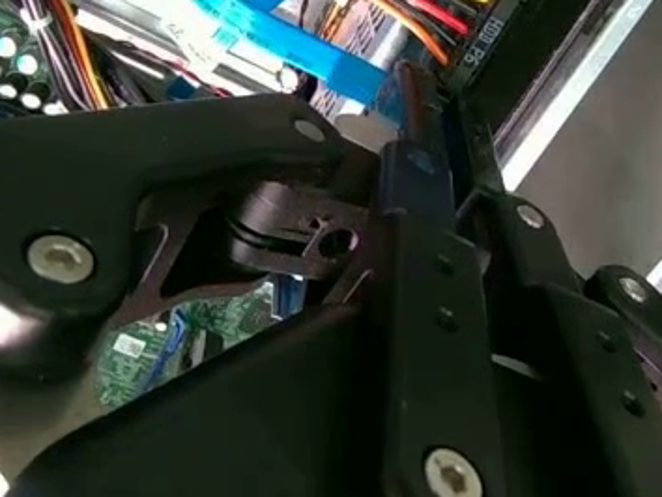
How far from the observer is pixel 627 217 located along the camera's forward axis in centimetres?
21.9

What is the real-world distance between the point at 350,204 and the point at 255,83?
0.18 m

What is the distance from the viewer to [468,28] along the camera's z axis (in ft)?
0.48

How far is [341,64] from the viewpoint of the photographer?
0.16 metres

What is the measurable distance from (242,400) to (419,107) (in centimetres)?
7.9

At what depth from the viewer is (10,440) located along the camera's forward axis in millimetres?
71

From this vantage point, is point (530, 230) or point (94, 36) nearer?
point (530, 230)

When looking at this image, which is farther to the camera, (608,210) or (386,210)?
(608,210)

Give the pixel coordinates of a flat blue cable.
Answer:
(217,0)

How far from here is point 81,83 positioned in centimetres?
23.8

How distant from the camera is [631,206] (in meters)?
0.22

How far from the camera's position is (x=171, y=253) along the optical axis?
0.10 meters

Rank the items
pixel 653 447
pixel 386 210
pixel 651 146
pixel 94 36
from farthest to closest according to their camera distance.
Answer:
pixel 94 36
pixel 651 146
pixel 386 210
pixel 653 447

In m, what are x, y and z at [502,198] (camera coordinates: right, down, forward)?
(0.030, -0.009, 0.128)

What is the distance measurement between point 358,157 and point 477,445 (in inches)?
2.31

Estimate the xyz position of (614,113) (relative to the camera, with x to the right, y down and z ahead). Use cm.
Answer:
(9.7, -4.6, 24.6)

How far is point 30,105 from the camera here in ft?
0.95

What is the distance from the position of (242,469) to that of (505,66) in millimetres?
112
